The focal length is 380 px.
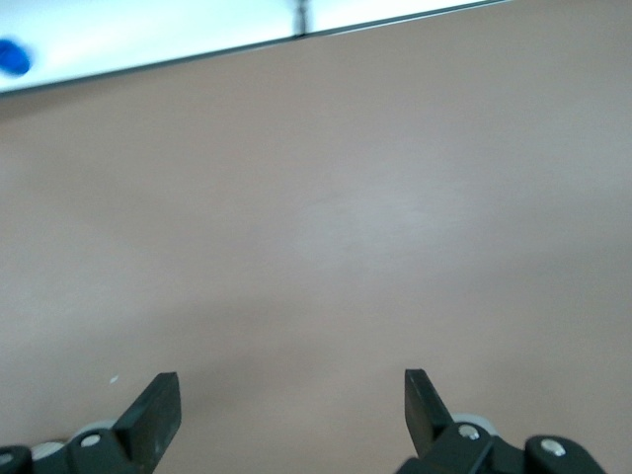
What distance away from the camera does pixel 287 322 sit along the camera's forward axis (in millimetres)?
472

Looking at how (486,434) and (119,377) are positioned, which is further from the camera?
(119,377)

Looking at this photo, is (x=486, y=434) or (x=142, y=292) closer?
(x=486, y=434)

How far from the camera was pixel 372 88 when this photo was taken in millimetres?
495

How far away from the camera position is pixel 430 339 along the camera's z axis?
481 mm

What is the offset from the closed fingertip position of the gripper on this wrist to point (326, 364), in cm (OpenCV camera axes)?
(2.0, 9.6, 30.8)

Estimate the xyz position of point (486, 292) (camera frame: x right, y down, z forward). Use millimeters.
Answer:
(216, 70, 489)

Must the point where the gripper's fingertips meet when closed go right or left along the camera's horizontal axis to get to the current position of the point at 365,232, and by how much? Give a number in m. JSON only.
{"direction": "right", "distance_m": 0.071}

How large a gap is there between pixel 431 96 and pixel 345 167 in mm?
149

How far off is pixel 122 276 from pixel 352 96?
0.36 m

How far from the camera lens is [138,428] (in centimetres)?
11.5

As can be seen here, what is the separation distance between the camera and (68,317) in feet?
1.50

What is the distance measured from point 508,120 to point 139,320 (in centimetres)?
53.5

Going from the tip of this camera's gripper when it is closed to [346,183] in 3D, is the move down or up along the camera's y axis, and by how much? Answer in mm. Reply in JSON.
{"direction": "up", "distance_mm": 130}

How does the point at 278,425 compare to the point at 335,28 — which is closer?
the point at 278,425

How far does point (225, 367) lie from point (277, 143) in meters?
0.28

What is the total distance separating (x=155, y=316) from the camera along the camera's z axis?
1.518 ft

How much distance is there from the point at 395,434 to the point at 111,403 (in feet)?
1.14

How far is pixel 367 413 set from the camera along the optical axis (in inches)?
18.57

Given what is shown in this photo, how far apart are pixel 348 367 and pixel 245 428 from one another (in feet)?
0.47

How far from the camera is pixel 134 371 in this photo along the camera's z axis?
457 mm

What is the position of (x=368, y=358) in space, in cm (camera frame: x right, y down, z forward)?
(6.3, 15.0, 47.5)

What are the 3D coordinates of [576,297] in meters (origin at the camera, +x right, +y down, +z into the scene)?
(0.338, 0.078, 0.496)

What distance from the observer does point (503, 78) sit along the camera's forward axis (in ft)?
1.66

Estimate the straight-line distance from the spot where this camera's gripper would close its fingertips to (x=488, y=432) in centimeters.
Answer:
8.3
